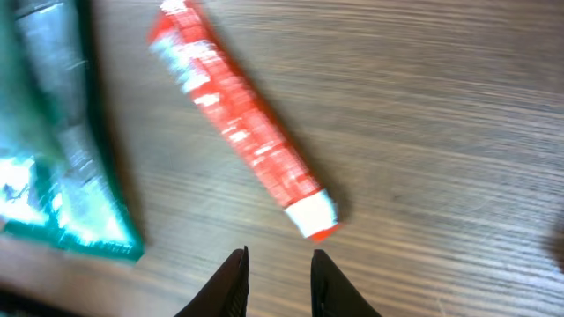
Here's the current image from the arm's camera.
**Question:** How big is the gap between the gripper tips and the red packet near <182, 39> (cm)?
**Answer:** Something like 12.4 cm.

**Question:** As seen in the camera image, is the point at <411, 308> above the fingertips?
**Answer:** No.

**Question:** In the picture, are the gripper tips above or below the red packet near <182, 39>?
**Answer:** The gripper tips appear below the red packet near <182, 39> in the picture.

